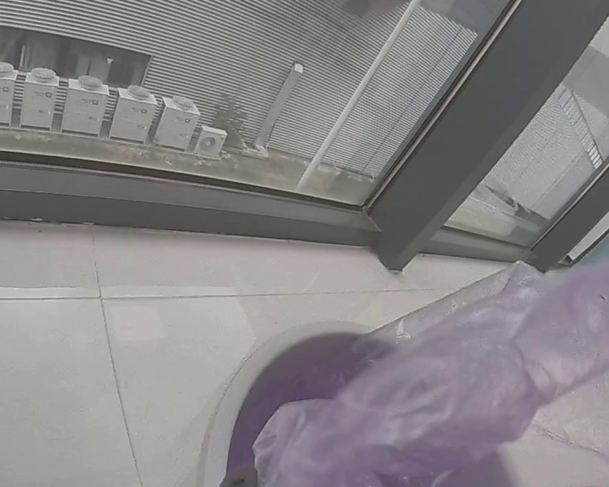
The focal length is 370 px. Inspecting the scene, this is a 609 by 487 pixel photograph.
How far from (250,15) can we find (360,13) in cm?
18.9

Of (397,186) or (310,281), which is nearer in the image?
(310,281)

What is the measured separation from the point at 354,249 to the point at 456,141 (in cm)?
31.5

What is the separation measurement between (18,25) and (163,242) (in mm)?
360

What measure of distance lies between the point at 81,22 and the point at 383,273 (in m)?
0.726

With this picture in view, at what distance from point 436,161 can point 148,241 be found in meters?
0.586

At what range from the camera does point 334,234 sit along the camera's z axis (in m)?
0.774

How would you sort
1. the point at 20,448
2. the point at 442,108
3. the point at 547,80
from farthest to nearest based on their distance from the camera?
the point at 442,108
the point at 547,80
the point at 20,448

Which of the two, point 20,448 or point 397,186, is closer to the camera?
point 20,448

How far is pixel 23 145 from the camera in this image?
0.424 metres

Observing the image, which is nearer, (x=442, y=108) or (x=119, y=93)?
(x=119, y=93)

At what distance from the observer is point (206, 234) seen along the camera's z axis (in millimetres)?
593

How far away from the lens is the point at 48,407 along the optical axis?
0.894ft

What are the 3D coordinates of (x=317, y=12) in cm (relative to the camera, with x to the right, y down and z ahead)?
(2.8, -35.8, 52.5)

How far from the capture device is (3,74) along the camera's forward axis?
36.0 centimetres

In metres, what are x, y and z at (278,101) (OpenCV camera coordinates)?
(-0.040, -0.241, 0.607)

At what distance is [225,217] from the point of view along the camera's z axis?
1.951 ft

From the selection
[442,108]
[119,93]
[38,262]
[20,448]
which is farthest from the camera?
[442,108]

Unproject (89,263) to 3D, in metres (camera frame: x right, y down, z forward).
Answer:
(-0.275, 0.022, 0.423)

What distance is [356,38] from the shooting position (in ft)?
1.917

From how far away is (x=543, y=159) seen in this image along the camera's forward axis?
1194 millimetres

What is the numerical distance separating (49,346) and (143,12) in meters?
0.427

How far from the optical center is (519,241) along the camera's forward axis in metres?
1.625
